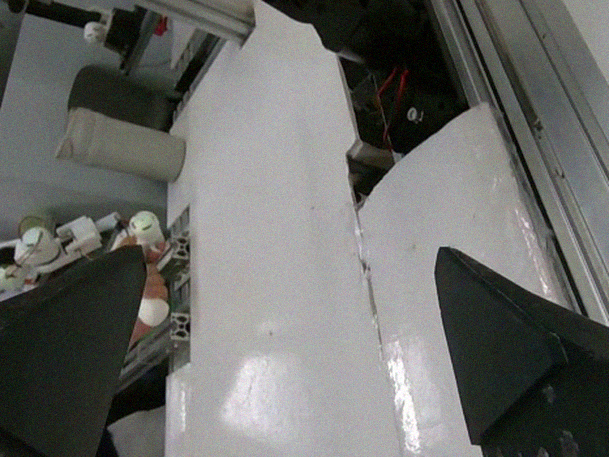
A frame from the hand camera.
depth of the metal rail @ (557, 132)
approx. 29.9 centimetres
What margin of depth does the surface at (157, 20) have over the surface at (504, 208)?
approx. 90.3 centimetres
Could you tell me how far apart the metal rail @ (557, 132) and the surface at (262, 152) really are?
approx. 37.7 centimetres
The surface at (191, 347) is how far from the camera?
approx. 69.4 centimetres
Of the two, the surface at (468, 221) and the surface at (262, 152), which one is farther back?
the surface at (262, 152)
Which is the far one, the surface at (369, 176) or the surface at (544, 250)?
the surface at (369, 176)
